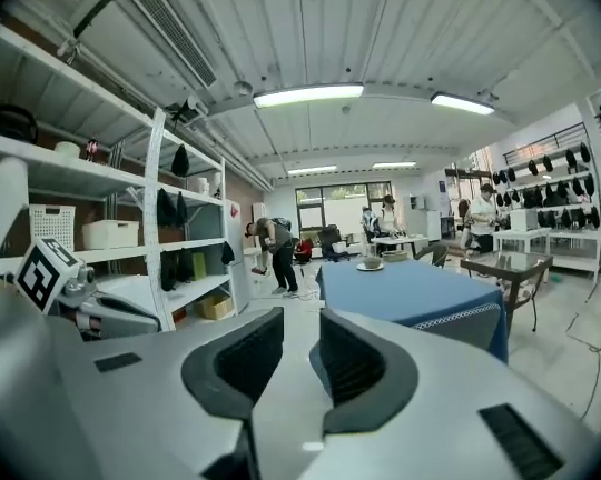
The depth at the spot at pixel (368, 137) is 3.0 m.
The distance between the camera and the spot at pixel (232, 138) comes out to 2.7 m.
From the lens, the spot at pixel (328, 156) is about 3.5 m away.
